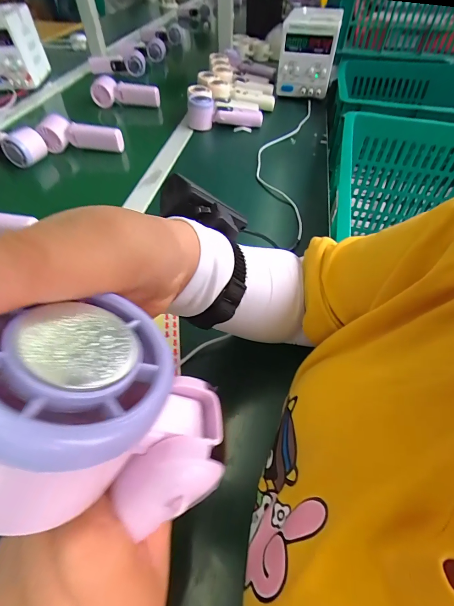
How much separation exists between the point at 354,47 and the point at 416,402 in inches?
39.67

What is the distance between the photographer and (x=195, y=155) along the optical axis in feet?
2.064

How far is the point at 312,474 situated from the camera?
0.650 feet

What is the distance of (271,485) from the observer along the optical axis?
0.747 feet

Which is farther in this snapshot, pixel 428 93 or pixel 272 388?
pixel 428 93

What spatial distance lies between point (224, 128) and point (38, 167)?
41.7 cm

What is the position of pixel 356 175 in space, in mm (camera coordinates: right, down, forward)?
(303, -297, 704)

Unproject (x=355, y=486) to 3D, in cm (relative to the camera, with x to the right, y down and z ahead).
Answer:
(7.3, 10.5, 17.2)

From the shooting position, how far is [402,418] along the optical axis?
0.553 feet

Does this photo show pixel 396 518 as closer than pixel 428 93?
Yes

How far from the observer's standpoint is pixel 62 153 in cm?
63.6

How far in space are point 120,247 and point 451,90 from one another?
1.118 metres

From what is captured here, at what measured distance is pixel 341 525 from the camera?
165 millimetres

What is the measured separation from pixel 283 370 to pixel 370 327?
0.206 metres

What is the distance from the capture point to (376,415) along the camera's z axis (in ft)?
0.593

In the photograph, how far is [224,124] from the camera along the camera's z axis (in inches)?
27.73

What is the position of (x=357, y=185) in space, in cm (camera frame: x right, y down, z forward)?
(31.4, -28.1, 72.2)

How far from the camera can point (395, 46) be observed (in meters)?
0.803

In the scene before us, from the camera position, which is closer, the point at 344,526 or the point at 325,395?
the point at 344,526

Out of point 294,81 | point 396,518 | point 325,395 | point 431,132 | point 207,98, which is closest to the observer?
point 396,518

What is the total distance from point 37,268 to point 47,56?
1285 mm

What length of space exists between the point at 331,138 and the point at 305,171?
0.353 ft

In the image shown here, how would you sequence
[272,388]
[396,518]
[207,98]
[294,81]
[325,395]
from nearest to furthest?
[396,518], [325,395], [272,388], [207,98], [294,81]
